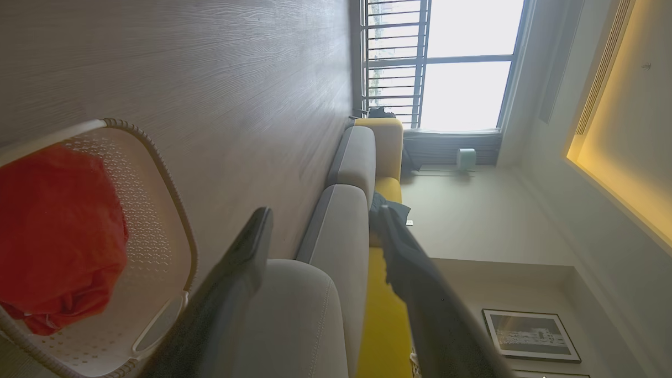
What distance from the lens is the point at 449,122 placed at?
3678 millimetres

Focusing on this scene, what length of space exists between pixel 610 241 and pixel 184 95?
3.18m

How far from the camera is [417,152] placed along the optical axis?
3707 millimetres

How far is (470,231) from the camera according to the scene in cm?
265.7

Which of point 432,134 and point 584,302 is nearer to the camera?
point 584,302

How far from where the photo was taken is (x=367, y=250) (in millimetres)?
1768

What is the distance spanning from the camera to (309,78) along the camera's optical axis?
155.7 centimetres

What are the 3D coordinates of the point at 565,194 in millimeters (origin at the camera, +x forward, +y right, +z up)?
(2771, 2372, -61)

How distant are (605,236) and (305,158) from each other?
2.67 meters

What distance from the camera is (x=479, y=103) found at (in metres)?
3.52

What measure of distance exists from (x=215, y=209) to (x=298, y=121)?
78.5cm

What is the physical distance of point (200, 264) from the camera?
2.278 feet

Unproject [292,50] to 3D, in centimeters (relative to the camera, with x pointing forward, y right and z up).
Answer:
(127.2, -20.7, 66.4)

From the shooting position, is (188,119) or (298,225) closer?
(188,119)

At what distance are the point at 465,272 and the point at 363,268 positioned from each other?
136.6 cm

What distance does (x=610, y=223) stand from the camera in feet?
7.37

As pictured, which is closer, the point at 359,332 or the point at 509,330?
the point at 359,332
